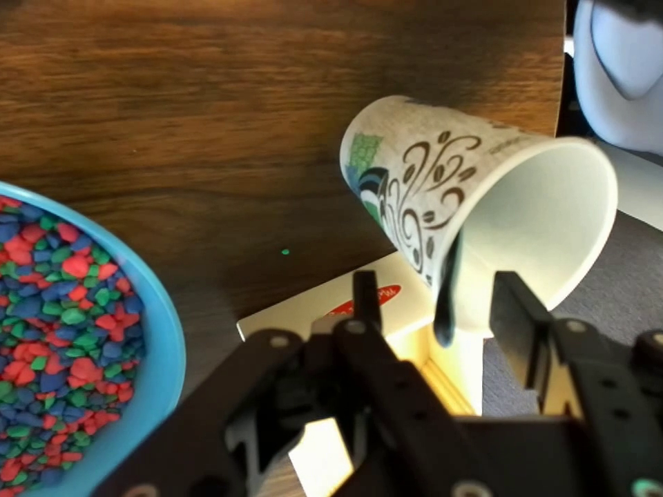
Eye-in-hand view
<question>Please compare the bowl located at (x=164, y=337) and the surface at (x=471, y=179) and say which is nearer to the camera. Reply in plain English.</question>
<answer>When the bowl located at (x=164, y=337) and the surface at (x=471, y=179) are compared by distance to the camera, the closer is the surface at (x=471, y=179).</answer>
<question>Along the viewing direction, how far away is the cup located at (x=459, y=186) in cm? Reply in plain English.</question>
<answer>The range from the camera to the cup located at (x=459, y=186) is 17.9 cm.</answer>
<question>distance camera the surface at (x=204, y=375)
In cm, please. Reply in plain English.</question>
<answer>The z-distance from the camera to the surface at (x=204, y=375) is 30.8 cm.</answer>
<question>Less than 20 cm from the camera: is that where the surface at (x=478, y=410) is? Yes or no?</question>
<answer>No</answer>
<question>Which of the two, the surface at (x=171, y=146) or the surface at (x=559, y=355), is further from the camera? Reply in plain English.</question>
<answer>Of the surface at (x=171, y=146) and the surface at (x=559, y=355), the more distant from the viewpoint is the surface at (x=171, y=146).</answer>
